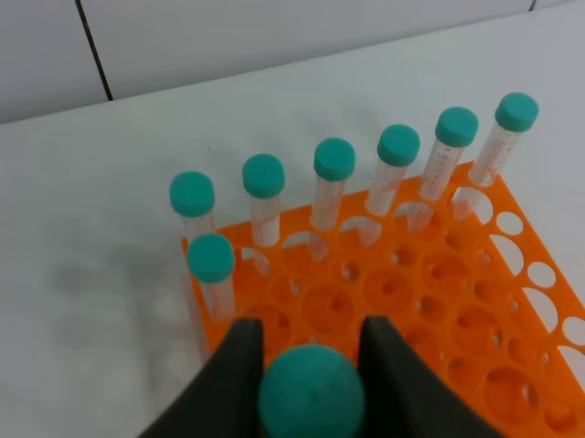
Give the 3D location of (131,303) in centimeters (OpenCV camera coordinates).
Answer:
(-10.5, 5.2, 35.4)

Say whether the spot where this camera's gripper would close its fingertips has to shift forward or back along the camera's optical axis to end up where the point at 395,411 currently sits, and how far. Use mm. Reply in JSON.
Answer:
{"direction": "back", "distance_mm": 34}

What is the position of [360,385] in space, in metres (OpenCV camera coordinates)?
(0.013, 0.032, 0.109)

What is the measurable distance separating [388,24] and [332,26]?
5.6 centimetres

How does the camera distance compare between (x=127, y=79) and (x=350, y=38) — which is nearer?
(x=127, y=79)

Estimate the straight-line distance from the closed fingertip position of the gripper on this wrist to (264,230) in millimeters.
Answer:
182

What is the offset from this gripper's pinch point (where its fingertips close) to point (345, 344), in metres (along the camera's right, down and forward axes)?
(0.022, 0.034, 0.168)

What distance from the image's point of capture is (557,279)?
0.324 m

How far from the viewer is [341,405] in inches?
4.10

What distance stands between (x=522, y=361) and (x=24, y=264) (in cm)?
31.1

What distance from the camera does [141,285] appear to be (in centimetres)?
36.1

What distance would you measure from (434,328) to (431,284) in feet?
0.121

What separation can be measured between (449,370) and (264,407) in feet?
0.708

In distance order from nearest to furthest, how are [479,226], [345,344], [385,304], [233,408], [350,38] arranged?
[233,408] < [345,344] < [385,304] < [479,226] < [350,38]

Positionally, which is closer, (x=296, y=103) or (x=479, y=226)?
(x=479, y=226)

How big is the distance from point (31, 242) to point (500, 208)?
304 mm

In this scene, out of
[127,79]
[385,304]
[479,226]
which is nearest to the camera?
[385,304]

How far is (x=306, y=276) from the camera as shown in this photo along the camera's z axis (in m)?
0.318

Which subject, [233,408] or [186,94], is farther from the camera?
[186,94]

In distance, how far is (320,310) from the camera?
0.309m

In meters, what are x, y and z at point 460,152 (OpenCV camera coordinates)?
(0.090, -0.038, 0.307)

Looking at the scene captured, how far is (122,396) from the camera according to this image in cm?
32.4

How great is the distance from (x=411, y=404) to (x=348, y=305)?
224mm

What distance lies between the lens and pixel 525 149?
0.444m

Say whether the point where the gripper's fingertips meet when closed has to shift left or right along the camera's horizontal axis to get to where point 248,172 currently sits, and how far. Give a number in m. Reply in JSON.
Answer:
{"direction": "left", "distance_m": 0.027}

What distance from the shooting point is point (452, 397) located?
3.51 inches

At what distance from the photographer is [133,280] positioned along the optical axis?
362mm
